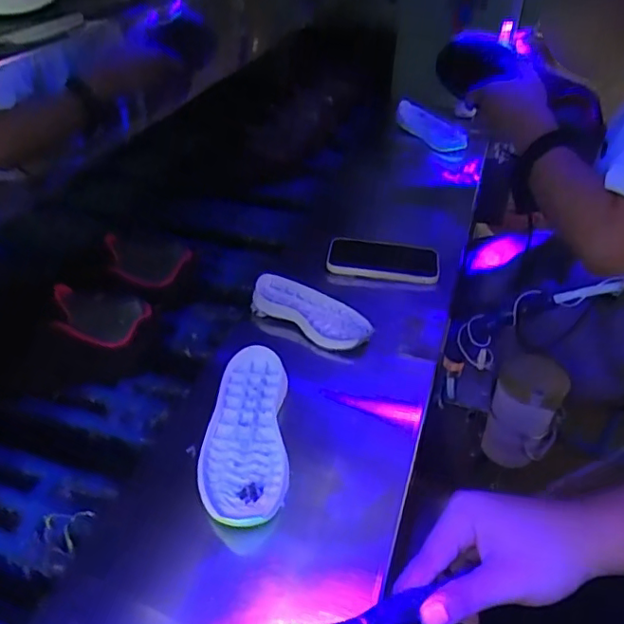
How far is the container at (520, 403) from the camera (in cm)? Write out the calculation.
Endpoints: (543, 356), (510, 468)
Physical size ≈ 14.0 cm
Size in pixels = √((543 − 510)² + (468 − 356)²) = 117 px
Focal length ≈ 550 px
Distance from the camera = focal length × physical size / size in pixels = 550 × 14.0 / 117 = 65.8 cm
